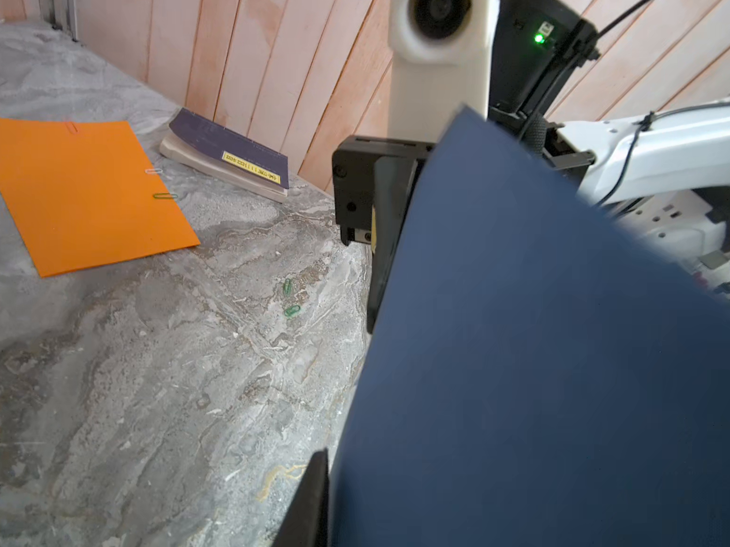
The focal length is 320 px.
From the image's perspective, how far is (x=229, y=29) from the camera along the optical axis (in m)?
0.521

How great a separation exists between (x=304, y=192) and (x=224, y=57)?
253 millimetres

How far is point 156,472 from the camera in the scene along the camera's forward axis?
0.781 feet

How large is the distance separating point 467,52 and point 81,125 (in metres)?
0.488

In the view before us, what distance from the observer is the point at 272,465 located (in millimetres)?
284

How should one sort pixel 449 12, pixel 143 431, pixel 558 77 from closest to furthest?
pixel 449 12
pixel 558 77
pixel 143 431

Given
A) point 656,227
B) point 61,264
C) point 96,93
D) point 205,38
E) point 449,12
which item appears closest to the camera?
point 449,12

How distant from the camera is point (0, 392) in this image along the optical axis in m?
0.218

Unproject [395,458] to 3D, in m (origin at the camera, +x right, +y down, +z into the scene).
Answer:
(0.007, 0.038, 0.069)

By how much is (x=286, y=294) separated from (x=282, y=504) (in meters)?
0.217

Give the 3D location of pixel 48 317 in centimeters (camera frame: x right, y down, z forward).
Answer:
(-27.1, 3.5, 25.9)

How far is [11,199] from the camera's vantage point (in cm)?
29.8

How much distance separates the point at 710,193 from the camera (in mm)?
320

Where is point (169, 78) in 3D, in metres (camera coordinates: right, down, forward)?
(-0.357, -0.333, 0.571)

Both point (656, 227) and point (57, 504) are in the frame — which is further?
point (656, 227)

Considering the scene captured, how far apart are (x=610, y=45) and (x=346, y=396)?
617 millimetres

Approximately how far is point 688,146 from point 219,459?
458mm

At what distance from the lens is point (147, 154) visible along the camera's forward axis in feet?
1.385

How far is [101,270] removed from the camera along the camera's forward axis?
30.5 centimetres

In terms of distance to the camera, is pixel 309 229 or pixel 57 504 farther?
pixel 309 229

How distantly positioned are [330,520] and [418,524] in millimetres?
27

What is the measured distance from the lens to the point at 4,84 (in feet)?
1.212
